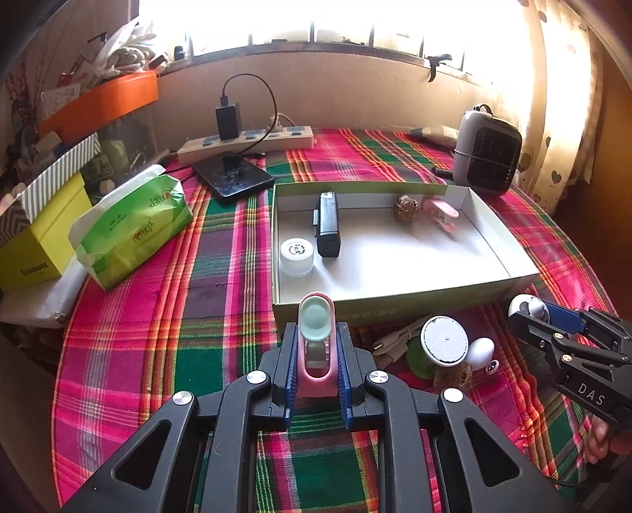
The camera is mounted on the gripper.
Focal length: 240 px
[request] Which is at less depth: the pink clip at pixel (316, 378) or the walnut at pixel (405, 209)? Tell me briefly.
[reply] The pink clip is nearer the lens.
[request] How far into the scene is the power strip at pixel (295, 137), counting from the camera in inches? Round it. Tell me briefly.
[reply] About 15 in from the camera.
